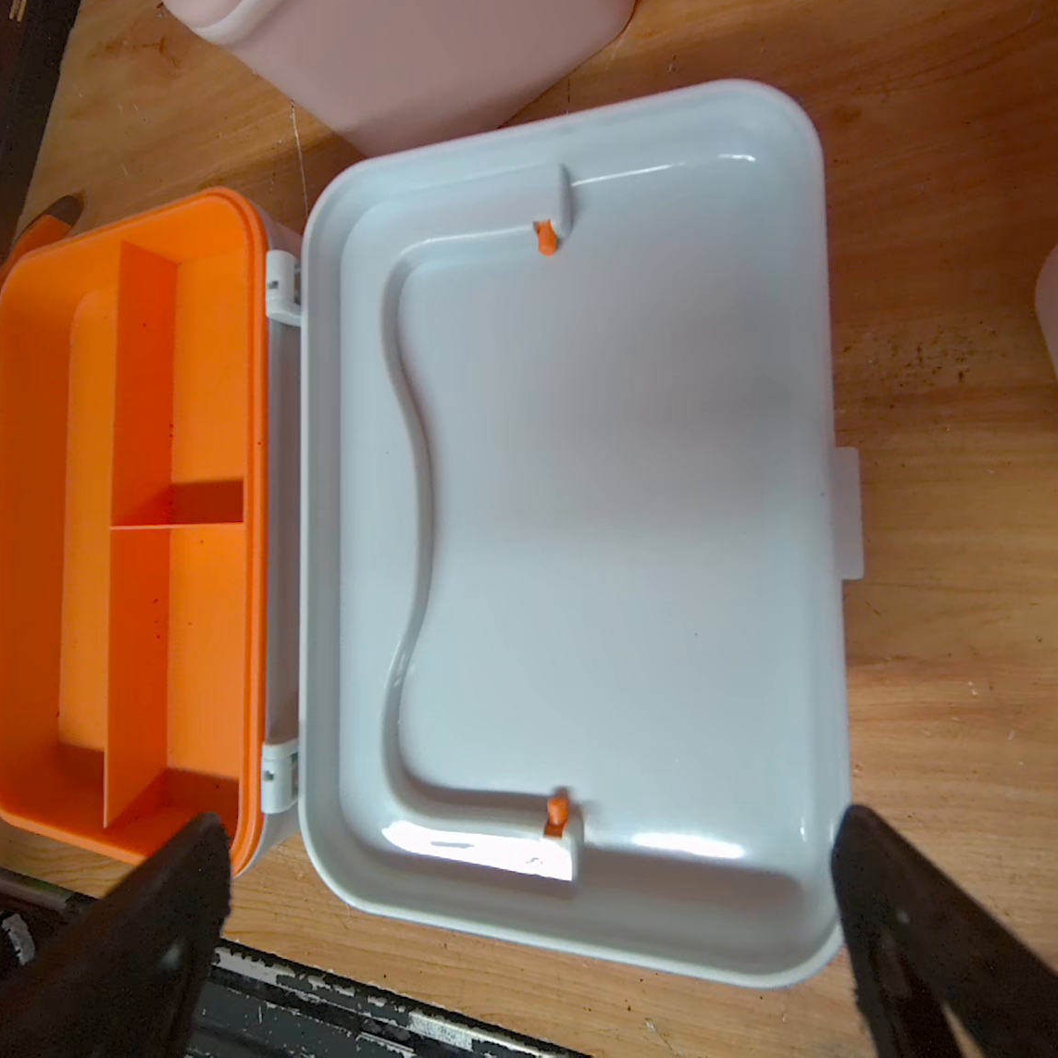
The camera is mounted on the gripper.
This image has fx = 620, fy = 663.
Which sits further from the lens, the lid seen at (575, 477) or the orange tray? orange tray
Tell me how wide the lid seen at (575, 477) is. Measure in centimetres. Number only. 16.6
